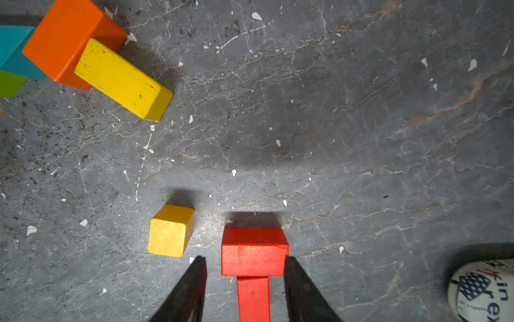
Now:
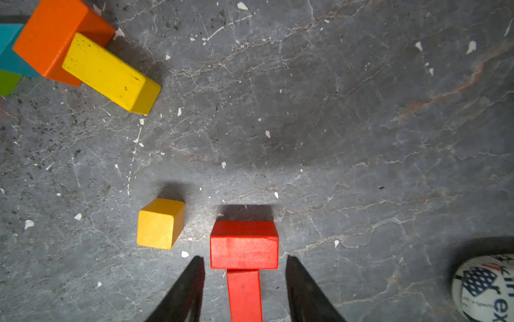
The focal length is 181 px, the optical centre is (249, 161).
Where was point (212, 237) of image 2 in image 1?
[223, 244]
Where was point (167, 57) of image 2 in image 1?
[180, 64]
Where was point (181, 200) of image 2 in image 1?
[190, 207]
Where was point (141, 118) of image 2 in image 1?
[152, 125]
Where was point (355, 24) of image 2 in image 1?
[365, 39]
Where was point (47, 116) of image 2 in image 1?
[53, 120]
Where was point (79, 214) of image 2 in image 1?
[85, 220]
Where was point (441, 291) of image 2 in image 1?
[437, 295]
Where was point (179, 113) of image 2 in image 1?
[190, 121]
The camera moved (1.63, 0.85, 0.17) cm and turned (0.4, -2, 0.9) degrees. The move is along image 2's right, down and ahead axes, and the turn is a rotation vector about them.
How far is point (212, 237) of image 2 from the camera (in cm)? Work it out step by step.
In image 1: (223, 244)
Lens distortion: small, but non-square pixels can throw off triangulation
Depth by eye: about 15.6 cm
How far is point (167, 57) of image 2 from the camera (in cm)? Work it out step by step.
In image 1: (180, 64)
Lens distortion: small, but non-square pixels can throw off triangulation
Depth by eye: about 16.2 cm
